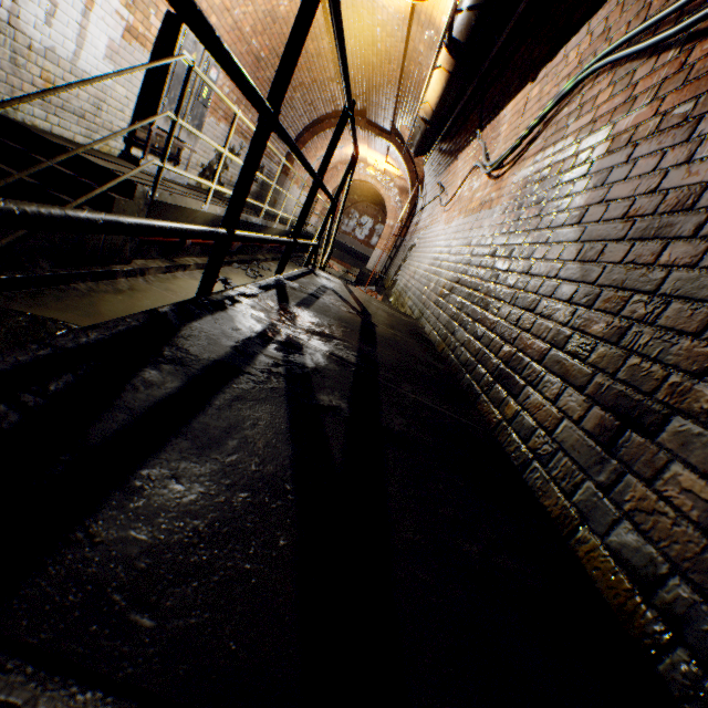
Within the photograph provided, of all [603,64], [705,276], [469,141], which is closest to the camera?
[705,276]

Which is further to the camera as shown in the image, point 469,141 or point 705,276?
point 469,141

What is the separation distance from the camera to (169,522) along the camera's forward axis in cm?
51

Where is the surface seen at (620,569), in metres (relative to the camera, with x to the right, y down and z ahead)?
(0.63, 0.51, 0.84)

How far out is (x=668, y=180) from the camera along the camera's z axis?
1.26 m

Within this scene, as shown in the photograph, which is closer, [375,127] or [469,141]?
[469,141]

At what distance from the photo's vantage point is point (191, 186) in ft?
21.5

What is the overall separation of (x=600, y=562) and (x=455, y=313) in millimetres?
2227

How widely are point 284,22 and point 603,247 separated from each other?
24.5 feet

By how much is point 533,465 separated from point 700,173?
3.59ft

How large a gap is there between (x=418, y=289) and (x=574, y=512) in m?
4.27

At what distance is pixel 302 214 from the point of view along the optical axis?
2.53m

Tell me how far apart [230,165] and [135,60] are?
3.65m

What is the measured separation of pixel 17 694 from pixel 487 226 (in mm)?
3539

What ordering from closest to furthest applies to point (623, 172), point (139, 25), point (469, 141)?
point (623, 172)
point (139, 25)
point (469, 141)

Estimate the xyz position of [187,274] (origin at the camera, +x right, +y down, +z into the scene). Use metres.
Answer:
(-2.36, -1.12, 5.02)

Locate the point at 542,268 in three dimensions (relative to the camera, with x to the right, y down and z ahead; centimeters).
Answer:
(99, -45, 186)

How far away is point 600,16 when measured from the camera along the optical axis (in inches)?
90.9

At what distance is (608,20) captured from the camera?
2.21m

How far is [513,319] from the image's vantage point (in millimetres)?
1911

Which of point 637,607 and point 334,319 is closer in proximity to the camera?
point 637,607

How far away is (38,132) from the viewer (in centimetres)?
349

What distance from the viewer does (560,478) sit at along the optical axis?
1127 millimetres
